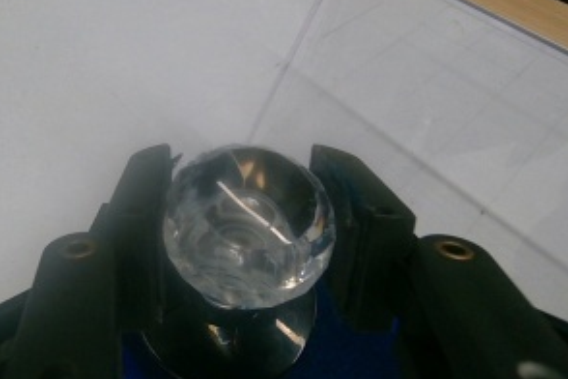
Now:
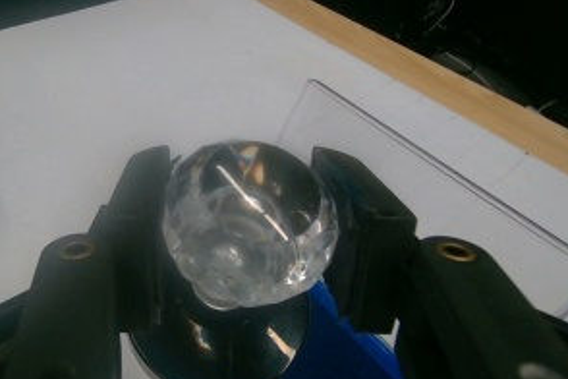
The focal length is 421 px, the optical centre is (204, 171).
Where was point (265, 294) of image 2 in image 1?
moved
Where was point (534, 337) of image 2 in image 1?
on the gripper
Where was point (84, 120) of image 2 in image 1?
[0, 51]
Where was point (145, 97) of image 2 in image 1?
[88, 15]
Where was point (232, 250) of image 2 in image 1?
moved
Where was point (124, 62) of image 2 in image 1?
out of view
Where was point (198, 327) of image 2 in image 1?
moved
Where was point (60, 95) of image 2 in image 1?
out of view
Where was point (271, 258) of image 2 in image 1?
moved
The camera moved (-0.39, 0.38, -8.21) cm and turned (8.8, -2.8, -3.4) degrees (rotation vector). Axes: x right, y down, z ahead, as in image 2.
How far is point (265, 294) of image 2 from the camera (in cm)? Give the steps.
Match in image 1: it moved, so can't triangulate
Estimated depth: about 8.1 cm
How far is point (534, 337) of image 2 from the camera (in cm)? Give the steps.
Match in image 1: it moves with the camera, so can't triangulate
Estimated depth: about 5.3 cm
